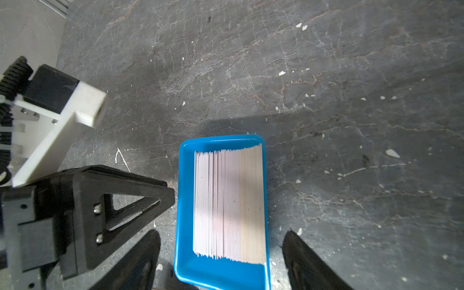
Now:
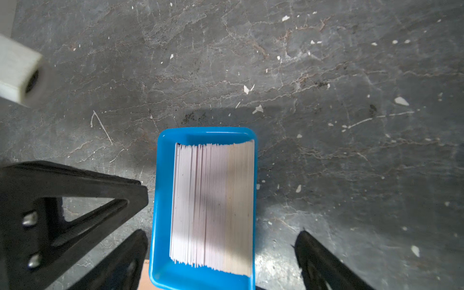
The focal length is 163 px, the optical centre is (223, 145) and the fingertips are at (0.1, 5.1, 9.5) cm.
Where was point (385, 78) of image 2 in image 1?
[375, 131]
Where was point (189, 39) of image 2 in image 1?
[198, 89]
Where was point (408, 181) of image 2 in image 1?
[404, 232]
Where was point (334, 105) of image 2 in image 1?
[329, 154]
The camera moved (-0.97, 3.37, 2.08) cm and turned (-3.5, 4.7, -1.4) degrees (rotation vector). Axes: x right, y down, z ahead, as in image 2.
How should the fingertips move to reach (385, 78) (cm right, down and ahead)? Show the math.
Same point in image 1: (375, 131)
Lens distortion: small, but non-square pixels can throw off triangulation
Depth ≈ 13.5 cm
Right of the camera ≈ 13.5 cm
Down from the camera ≈ -5.2 cm
Offset = (right, down, depth) - fingertips = (13.5, -5.2, 13.5) - (0.1, 5.1, 9.5) = (13.4, -10.3, 4.0) cm
Between the fingers? no
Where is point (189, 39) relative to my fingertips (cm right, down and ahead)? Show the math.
Same point in image 1: (198, 89)
Lens distortion: small, but non-square pixels can throw off triangulation
Depth ≈ 20.4 cm
Right of the camera ≈ -4.3 cm
Down from the camera ≈ -12.4 cm
Offset = (right, down, depth) - fingertips = (-4.3, -12.4, 20.4) - (0.1, 5.1, 9.5) = (-4.4, -17.5, 10.9) cm
Between the fingers? no
